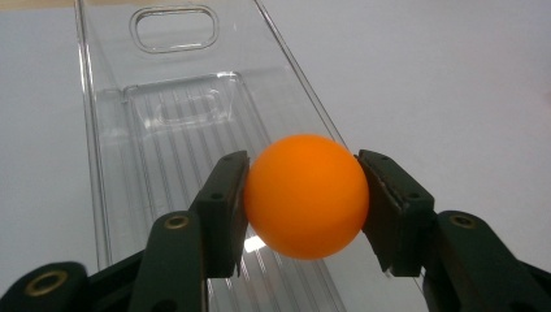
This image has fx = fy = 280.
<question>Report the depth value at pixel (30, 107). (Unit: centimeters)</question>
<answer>18.5 cm.</answer>
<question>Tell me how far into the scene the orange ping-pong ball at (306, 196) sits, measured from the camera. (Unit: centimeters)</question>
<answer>6.9 cm.</answer>
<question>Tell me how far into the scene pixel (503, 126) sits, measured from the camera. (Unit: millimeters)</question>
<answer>256 mm.</answer>
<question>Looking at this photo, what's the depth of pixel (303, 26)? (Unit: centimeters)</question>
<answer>28.2 cm.</answer>
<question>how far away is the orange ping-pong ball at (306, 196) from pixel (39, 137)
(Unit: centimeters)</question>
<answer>19.0 cm.</answer>
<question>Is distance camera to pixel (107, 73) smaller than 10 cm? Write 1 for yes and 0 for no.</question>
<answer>0</answer>
